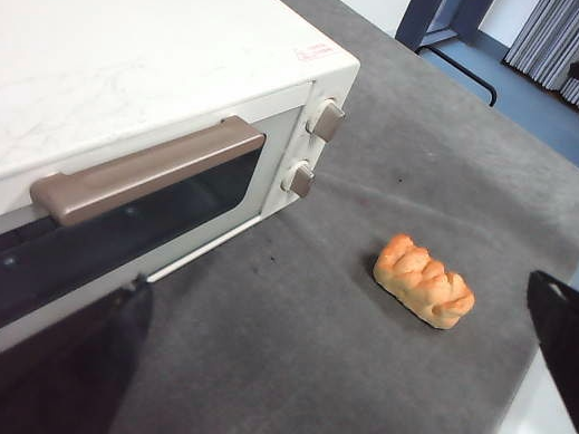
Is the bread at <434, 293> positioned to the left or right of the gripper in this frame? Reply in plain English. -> Relative to the end effector, the bread at <434, 293> falls on the right.
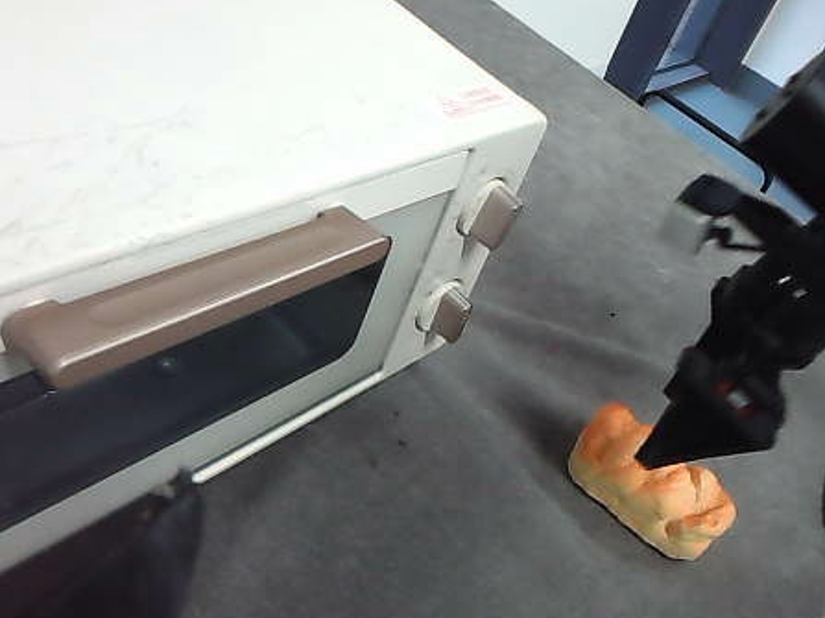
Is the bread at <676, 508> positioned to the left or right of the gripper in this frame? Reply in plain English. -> Relative to the end effector, the bread at <676, 508> falls on the right.
